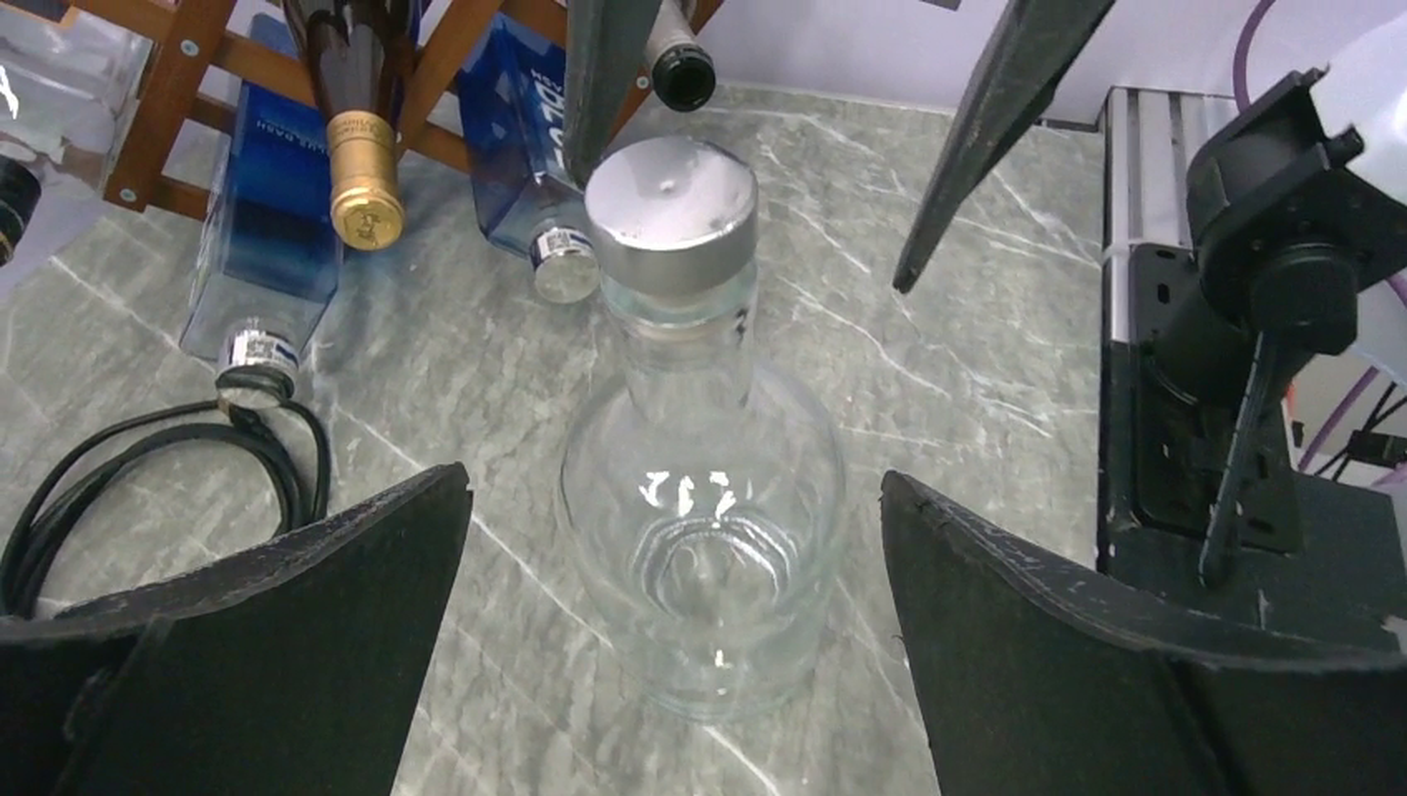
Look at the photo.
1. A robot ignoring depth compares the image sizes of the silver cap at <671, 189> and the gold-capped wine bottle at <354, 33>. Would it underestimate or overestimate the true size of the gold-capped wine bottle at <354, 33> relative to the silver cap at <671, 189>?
underestimate
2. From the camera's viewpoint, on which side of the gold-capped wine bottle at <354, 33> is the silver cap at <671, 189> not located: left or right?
left
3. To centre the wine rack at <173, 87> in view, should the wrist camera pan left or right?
left
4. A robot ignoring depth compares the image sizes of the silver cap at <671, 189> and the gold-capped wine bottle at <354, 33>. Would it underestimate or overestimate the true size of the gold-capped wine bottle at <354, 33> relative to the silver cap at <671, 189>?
underestimate
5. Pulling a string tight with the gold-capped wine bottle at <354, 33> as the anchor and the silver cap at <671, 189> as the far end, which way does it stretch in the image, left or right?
right
